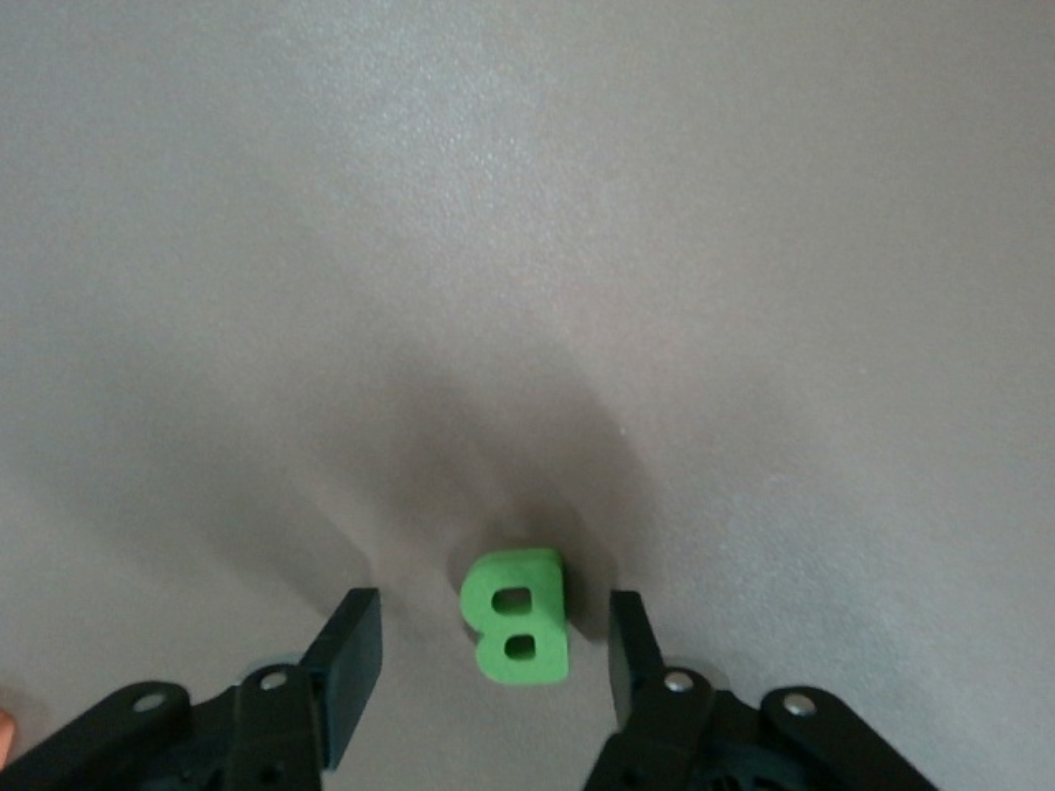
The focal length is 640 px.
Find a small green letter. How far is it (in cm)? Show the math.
Position in the image: (511, 589)
Opposite edges: (508, 551), (518, 684)
Size in the image = sqrt((518 - 508)**2 + (684 - 551)**2) = 133 px
Actual size ~ 3.3 cm
Depth = focal length * actual size / size in the image = 640 * 3.3 / 133 = 15.9 cm
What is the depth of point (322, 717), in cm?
12.0
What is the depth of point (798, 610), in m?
0.160
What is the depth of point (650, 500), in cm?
15.7
